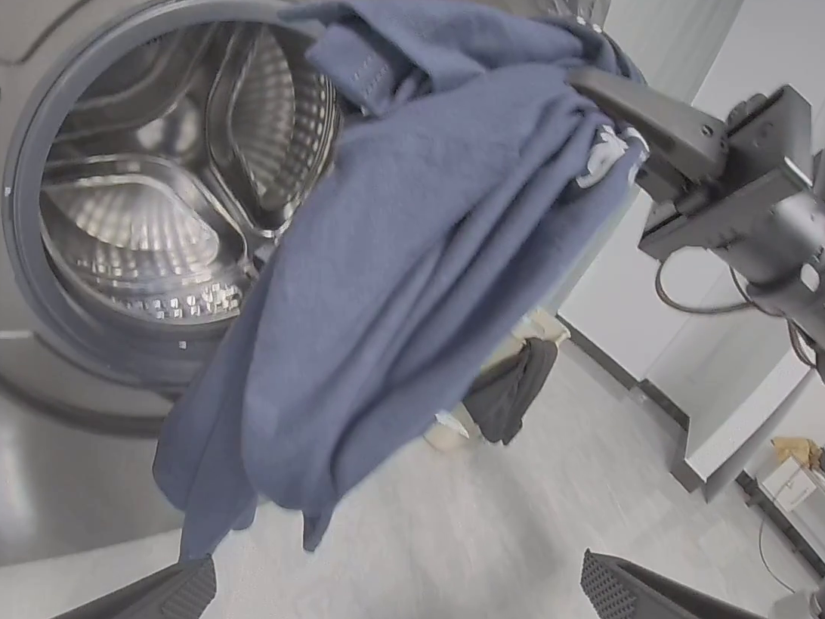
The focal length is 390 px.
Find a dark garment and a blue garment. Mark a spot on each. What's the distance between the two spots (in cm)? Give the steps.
Dark garment: at (508, 387), depth ≈ 76.8 cm
Blue garment: at (448, 218), depth ≈ 13.6 cm
Difference across the image ≈ 23.7 cm
Depth difference = 76.8 - 13.6 = 63.2 cm
Total distance = sqrt(difference across the image^2 + depth difference^2) = sqrt(23.7^2 + 63.2^2) = 67.5 cm
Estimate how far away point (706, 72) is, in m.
1.554
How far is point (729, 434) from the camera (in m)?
1.479
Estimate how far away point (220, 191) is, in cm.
51.4
